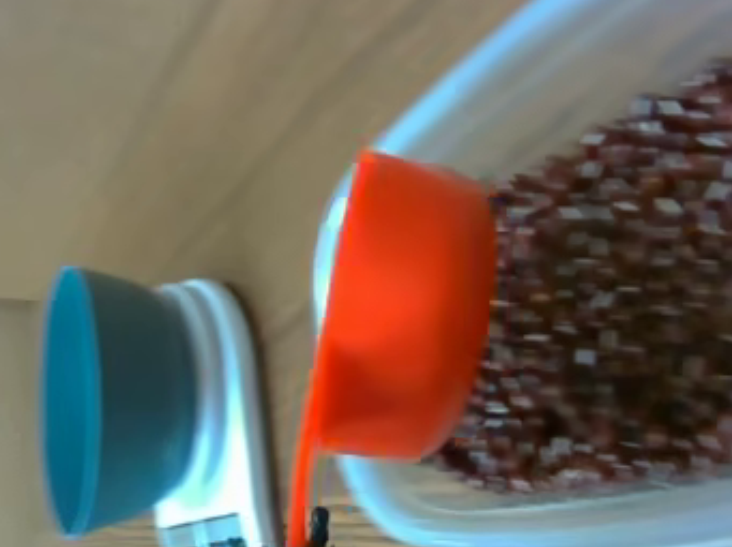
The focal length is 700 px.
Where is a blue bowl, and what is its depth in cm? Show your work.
Pixel: (119, 378)
Edge pixels: (118, 279), (118, 522)
Size in the image = 522 - 279 = 243 px
Real size ≈ 13.8 cm
Distance from the camera = focal length * real size / size in the image = 700 * 13.8 / 243 = 39.8 cm
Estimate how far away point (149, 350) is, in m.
0.384
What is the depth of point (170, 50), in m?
0.579
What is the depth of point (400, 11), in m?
0.320
